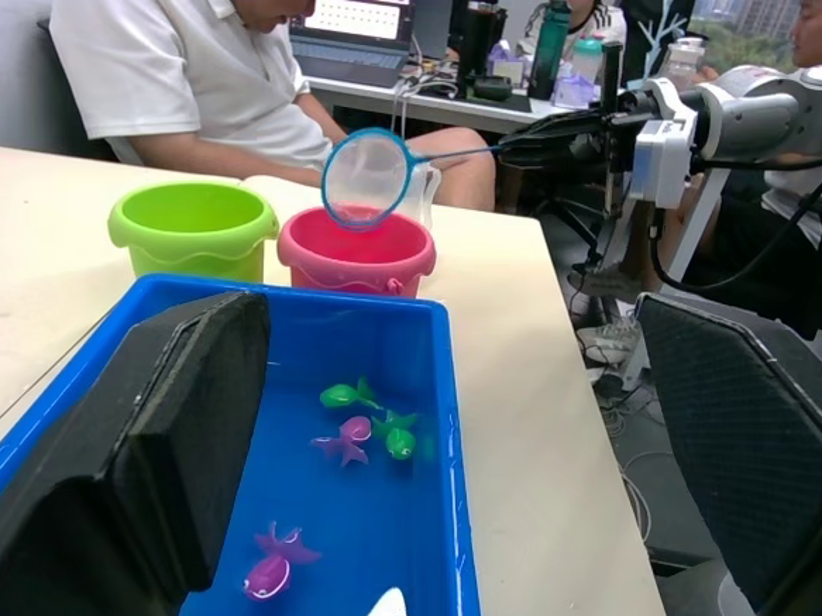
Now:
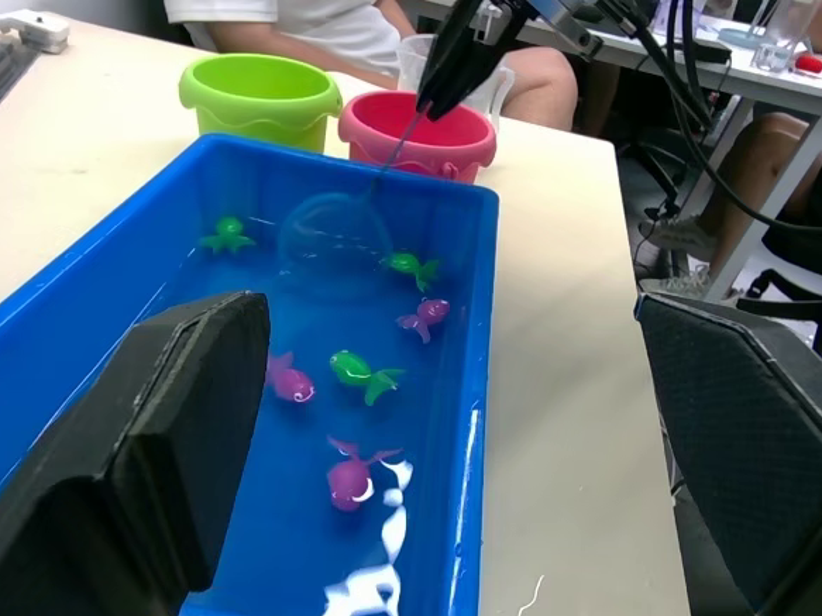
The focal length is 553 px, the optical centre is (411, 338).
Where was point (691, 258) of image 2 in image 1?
[620, 303]
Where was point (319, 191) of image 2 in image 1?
hidden
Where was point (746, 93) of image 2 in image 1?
hidden
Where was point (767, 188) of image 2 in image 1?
[677, 236]
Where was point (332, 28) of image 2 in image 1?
[254, 130]
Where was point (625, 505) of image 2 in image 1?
[614, 613]
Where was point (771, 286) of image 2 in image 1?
hidden
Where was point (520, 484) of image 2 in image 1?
[509, 610]
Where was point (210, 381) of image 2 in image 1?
on the gripper
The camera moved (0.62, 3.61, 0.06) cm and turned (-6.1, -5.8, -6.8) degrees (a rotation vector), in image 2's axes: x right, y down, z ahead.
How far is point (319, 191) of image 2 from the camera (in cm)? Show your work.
In image 1: hidden, so can't triangulate
Depth: about 34.4 cm
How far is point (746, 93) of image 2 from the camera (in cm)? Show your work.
In image 1: hidden, so can't triangulate
Depth: about 102.9 cm
